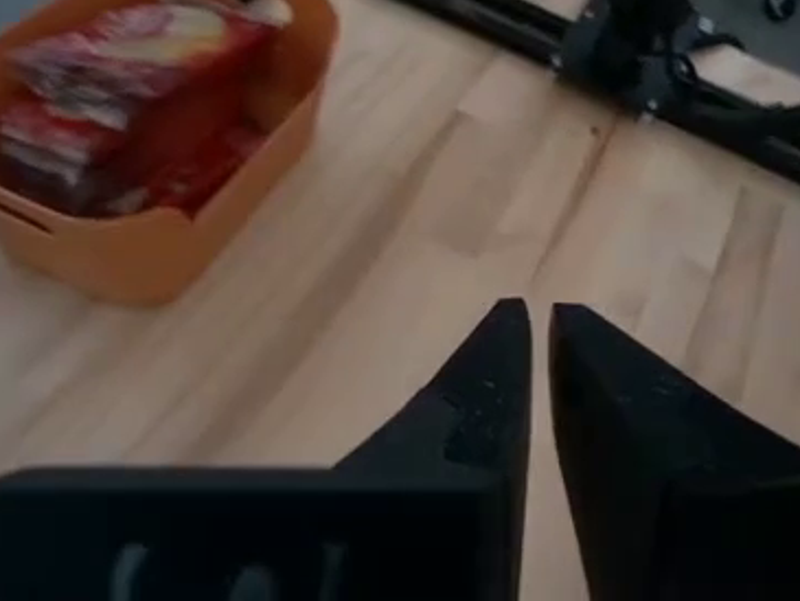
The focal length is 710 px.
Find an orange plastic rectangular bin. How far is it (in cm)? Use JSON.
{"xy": [132, 259], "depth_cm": 43.9}
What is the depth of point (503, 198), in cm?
63.0
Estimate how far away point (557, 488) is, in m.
0.475
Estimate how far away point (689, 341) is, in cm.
57.4
